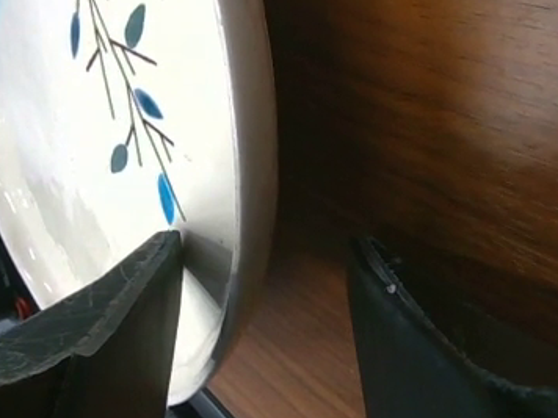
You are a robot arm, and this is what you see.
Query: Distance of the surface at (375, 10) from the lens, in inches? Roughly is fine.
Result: 5
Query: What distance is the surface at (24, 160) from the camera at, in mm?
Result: 234
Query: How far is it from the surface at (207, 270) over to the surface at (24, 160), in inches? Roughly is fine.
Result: 5
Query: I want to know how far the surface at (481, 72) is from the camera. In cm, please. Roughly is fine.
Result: 11
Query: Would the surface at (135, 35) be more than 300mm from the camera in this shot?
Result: Nope.
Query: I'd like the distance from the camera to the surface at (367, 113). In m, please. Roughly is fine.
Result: 0.14
